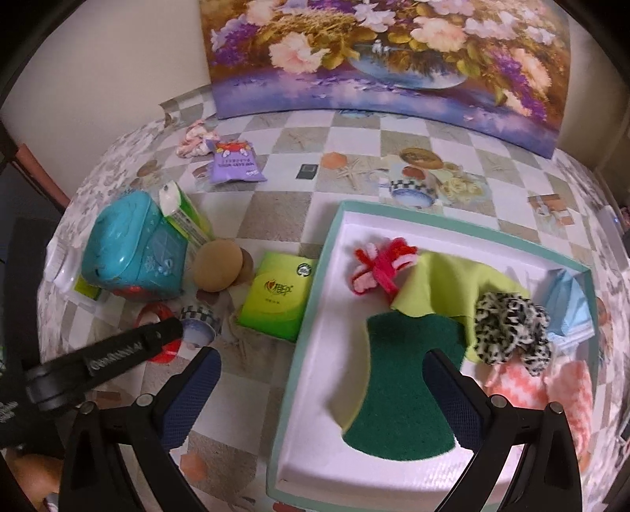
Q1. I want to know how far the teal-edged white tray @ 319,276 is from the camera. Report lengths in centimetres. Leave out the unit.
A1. 17.0

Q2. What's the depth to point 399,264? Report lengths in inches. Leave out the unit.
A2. 6.6

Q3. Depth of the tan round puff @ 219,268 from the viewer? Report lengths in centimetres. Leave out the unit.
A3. 20.1

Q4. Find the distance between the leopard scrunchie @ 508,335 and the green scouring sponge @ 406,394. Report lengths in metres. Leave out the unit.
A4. 0.077

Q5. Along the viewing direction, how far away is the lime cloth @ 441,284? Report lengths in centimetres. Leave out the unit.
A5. 16.1

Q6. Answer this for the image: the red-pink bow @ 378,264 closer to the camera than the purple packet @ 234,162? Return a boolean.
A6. True

